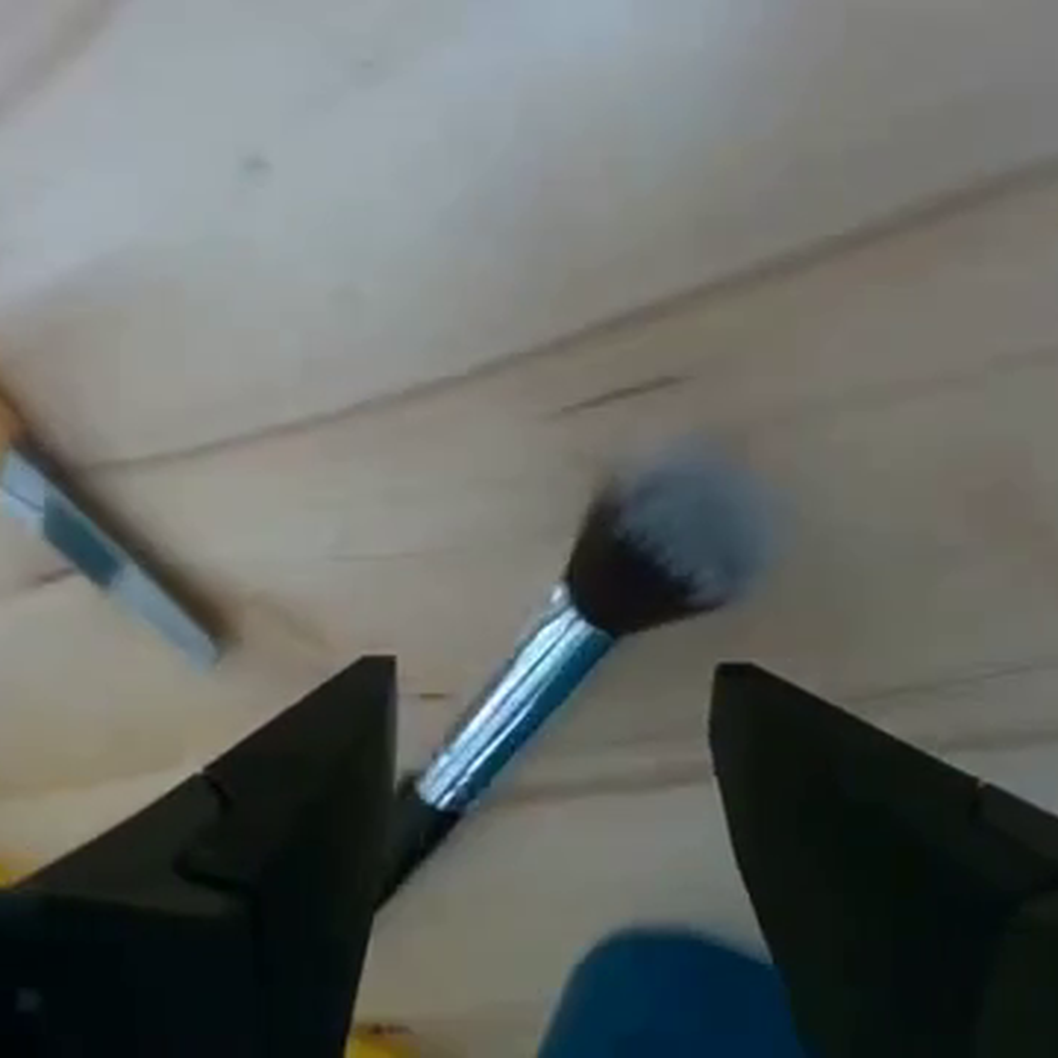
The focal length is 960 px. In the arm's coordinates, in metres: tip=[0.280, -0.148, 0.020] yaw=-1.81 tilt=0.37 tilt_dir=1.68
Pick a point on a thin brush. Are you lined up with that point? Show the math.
Thin brush: at (665, 562)
Where the gripper would land: (595, 619)
Gap right in the image ≈ 0.008 m
Gap up in the image ≈ 0.009 m
Image right, in the arm's axes = (cos(yaw), sin(yaw)) = (cos(-1.81), sin(-1.81)) = (-0.237, -0.972)
Image up, in the arm's axes = (-sin(yaw), cos(yaw)) = (0.972, -0.237)
Move = gap right × image right + gap up × image up = 0.008 × (-0.237, -0.972) + 0.009 × (0.972, -0.237) = (0.007, -0.010) m
Target = tip + move = (0.280, -0.148) + (0.007, -0.010) = (0.287, -0.158) m
Length of the move = √(0.007² + (-0.010)²) = 0.012 m
Lined up (within 0.02 m)? 0.012 < 0.02, so yes
